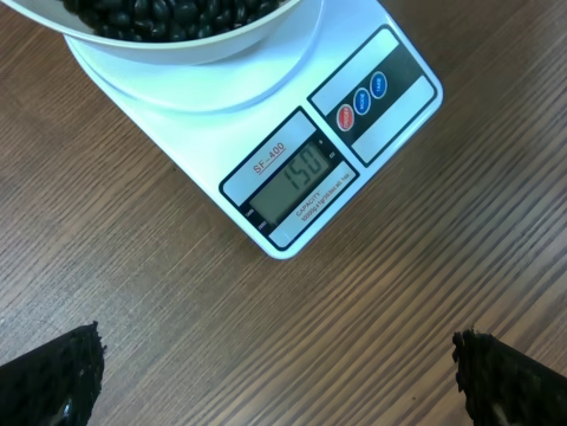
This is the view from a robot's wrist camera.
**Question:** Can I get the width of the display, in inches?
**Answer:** 0.8 inches

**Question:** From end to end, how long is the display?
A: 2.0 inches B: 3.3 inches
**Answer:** A

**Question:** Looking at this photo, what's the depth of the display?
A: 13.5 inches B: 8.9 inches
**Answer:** B

